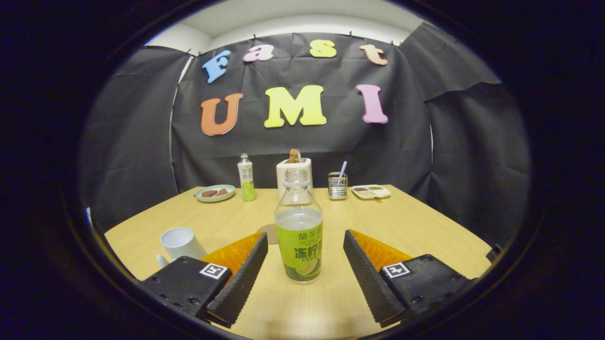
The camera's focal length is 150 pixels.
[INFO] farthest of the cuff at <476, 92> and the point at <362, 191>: not in view
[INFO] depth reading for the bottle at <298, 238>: 16 centimetres
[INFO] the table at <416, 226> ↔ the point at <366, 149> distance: 57 centimetres
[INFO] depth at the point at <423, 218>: 34 centimetres
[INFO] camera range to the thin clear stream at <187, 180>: thin clear stream not visible
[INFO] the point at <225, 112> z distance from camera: 78 centimetres
